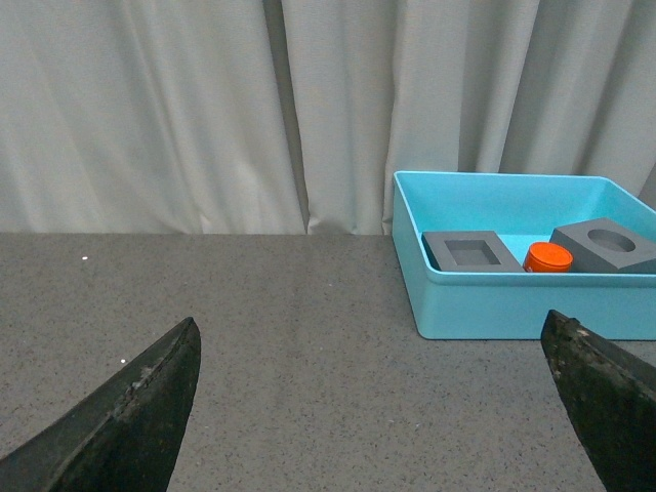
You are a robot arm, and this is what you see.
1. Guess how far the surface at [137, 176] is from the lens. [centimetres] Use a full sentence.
The surface at [137, 176] has a depth from the camera of 57.3 cm.
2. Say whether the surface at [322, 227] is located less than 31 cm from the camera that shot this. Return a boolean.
false
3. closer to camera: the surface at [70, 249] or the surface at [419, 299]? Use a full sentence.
Of the surface at [70, 249] and the surface at [419, 299], the camera is closer to the surface at [419, 299].
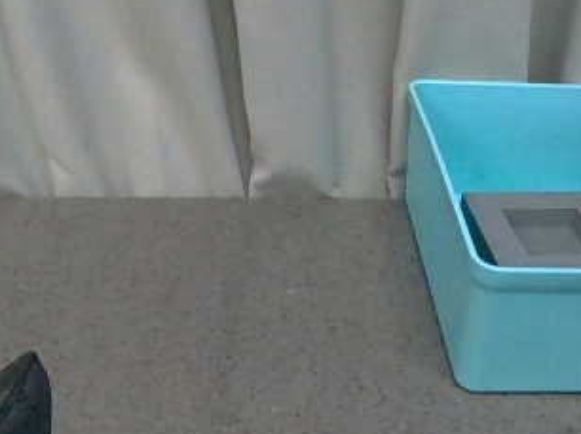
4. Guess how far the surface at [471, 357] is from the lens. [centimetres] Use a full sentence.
The surface at [471, 357] has a depth from the camera of 43.9 cm.
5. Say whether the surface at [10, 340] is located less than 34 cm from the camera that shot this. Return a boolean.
false
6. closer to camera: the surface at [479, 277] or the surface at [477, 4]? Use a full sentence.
Of the surface at [479, 277] and the surface at [477, 4], the camera is closer to the surface at [479, 277].
